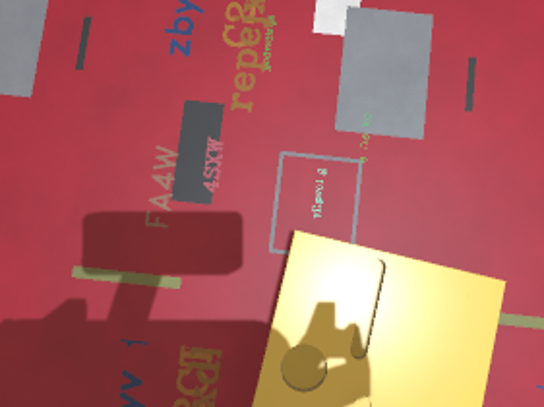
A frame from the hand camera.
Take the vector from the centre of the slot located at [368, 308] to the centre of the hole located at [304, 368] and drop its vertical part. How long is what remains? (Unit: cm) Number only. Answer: 5
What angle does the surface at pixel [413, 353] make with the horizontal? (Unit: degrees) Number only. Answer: 0
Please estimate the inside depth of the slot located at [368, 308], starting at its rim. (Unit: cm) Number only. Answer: 1
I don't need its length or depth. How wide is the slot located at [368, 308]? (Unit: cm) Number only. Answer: 1
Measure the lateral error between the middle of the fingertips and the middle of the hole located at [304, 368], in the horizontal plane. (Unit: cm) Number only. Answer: 3
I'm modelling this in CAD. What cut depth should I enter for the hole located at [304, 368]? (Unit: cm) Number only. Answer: 1
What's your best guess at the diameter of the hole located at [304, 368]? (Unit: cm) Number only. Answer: 3
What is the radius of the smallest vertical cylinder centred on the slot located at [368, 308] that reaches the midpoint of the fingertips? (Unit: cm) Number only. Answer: 5
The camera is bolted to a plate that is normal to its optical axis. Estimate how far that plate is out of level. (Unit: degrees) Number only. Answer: 8
